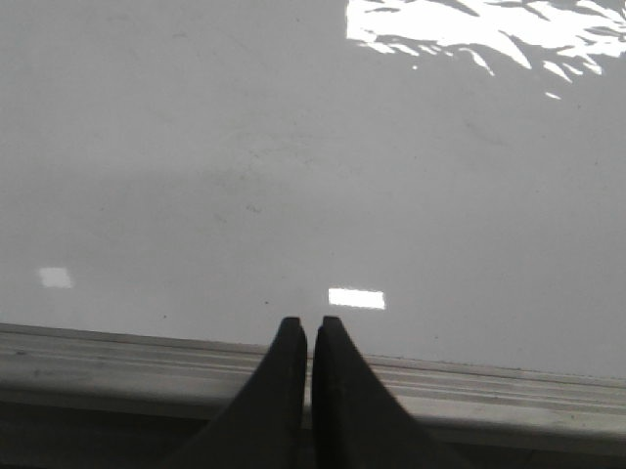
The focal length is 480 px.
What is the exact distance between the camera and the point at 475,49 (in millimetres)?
181

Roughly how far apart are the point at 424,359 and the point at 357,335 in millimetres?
25

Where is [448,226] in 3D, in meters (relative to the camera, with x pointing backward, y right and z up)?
(-0.175, 0.049, -0.004)

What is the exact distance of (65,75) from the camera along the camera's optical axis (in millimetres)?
176

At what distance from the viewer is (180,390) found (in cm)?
16.7

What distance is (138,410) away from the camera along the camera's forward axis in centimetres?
16.8

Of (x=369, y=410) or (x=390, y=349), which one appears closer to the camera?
(x=369, y=410)

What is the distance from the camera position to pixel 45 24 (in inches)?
6.94

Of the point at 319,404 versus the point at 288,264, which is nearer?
the point at 319,404

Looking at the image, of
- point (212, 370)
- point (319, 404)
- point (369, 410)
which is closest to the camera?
point (369, 410)

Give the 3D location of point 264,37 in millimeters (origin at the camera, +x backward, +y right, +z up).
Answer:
(-177, -18, 65)

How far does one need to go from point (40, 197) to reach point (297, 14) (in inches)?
4.48

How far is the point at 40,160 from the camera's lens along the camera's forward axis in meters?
0.174

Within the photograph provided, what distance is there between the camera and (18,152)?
0.571 feet

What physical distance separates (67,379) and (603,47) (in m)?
0.225

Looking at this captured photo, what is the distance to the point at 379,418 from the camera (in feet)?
0.242

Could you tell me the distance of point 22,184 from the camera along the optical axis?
174 millimetres

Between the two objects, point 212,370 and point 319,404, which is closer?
point 319,404

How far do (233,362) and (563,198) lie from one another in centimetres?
13.2

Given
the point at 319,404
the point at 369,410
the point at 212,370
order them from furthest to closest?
the point at 212,370, the point at 319,404, the point at 369,410

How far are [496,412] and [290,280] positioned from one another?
0.277ft

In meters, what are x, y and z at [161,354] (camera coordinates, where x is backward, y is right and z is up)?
(-0.170, -0.053, -0.049)

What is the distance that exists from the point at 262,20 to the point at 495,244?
0.118 m
